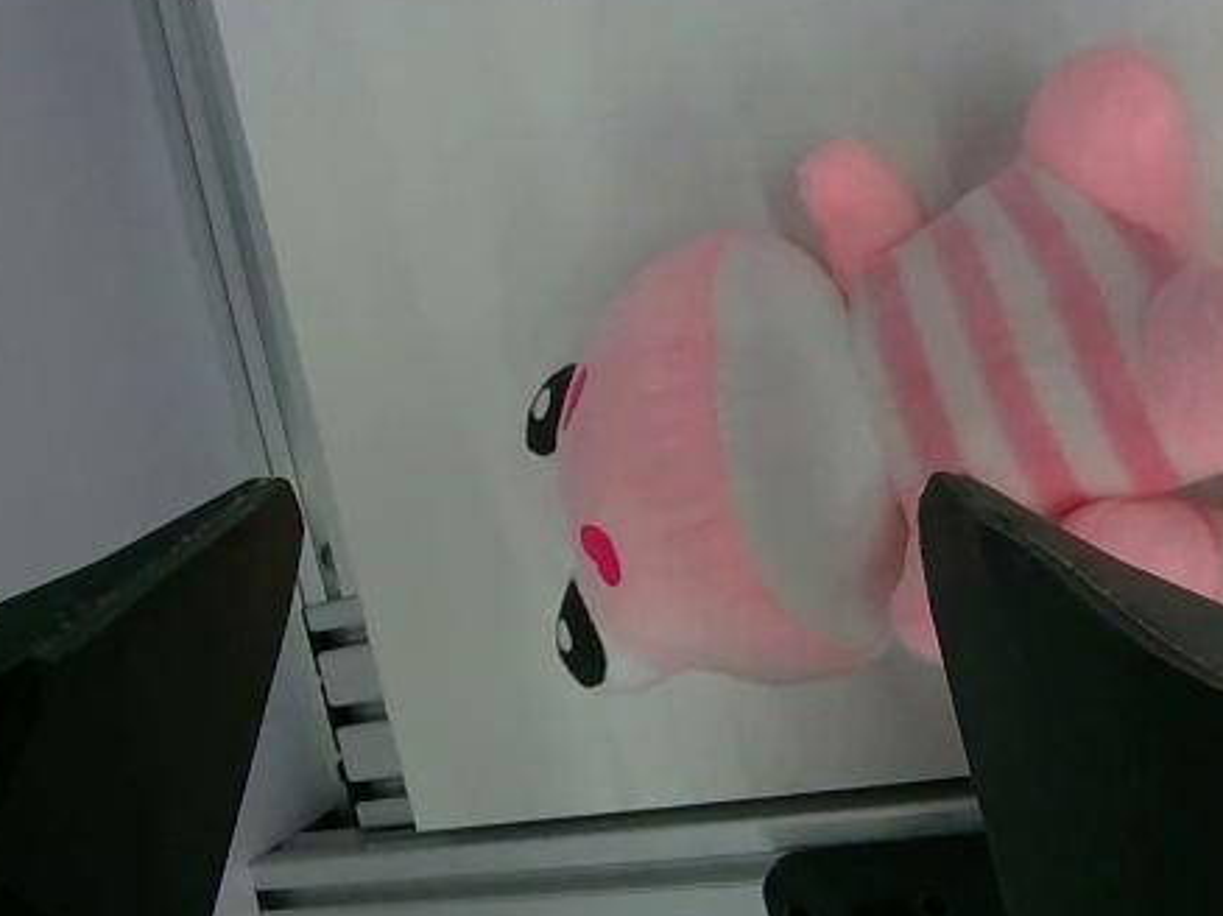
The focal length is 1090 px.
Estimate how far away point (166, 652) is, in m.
0.107
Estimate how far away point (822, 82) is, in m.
0.312
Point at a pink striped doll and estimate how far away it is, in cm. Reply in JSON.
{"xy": [1045, 342], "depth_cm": 22.6}
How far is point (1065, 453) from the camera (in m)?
0.224
